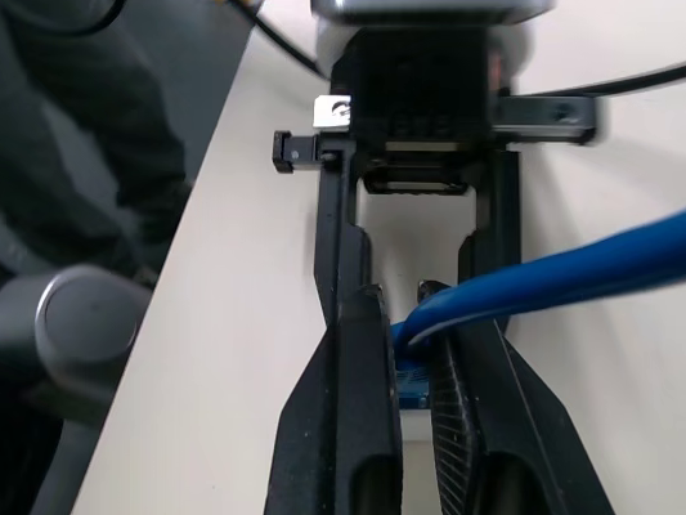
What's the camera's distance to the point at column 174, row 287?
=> 186 millimetres.
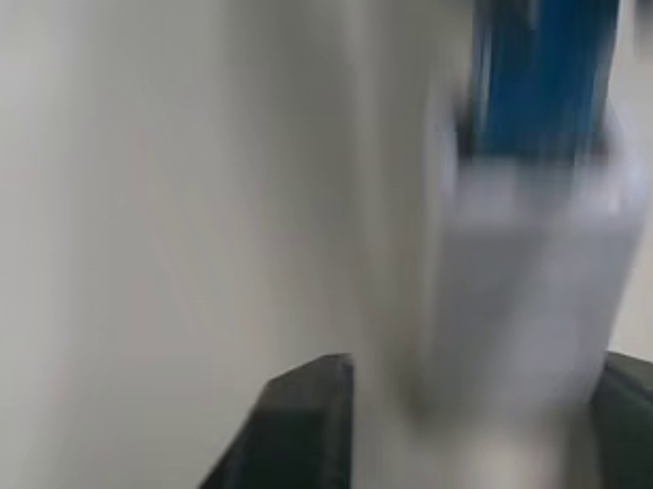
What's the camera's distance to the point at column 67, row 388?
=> 106 millimetres.
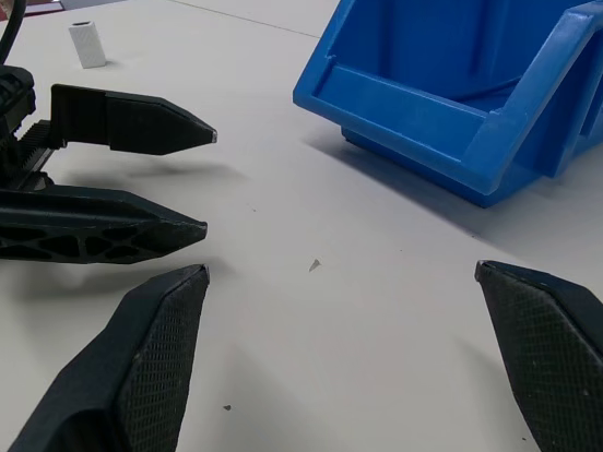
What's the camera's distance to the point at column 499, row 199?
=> 189 millimetres.
